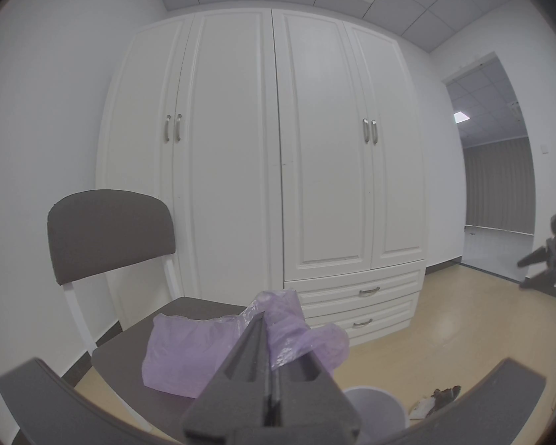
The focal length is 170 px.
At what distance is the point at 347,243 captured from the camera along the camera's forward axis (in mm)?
674

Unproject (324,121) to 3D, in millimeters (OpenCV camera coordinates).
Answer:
(184, -397, 614)

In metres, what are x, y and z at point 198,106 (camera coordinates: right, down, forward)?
(-0.295, -0.442, 0.539)

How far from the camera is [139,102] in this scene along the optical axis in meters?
0.495

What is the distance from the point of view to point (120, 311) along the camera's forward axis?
0.548 metres

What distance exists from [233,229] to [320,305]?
0.477 metres

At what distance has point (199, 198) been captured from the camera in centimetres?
57.4

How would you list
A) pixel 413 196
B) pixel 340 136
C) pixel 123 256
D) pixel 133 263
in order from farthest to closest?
pixel 413 196
pixel 340 136
pixel 133 263
pixel 123 256

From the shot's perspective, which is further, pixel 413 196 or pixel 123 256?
pixel 413 196

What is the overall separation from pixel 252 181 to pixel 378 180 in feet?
1.730

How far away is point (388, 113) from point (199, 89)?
2.748 ft

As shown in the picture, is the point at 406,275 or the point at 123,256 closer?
the point at 123,256

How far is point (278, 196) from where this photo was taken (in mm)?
614

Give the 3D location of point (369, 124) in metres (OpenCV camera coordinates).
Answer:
(0.402, -0.425, 0.642)

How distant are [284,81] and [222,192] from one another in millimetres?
511

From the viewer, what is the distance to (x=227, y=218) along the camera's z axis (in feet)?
1.950

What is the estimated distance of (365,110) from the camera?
2.082 ft

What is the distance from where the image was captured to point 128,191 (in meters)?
0.383

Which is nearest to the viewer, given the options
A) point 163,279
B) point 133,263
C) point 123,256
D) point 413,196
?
point 123,256

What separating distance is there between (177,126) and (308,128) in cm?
49.1

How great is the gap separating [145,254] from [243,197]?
0.368 meters

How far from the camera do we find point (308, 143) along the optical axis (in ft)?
2.010

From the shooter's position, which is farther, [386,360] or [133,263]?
[386,360]
